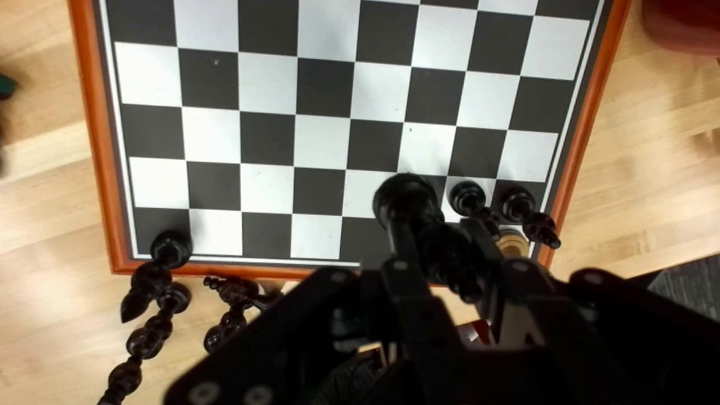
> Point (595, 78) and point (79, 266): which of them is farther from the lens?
Point (79, 266)
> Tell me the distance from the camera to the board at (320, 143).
31.2 cm
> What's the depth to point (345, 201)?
33.2 cm
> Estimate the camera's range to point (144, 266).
29.5 cm
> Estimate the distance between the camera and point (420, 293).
11.0 cm
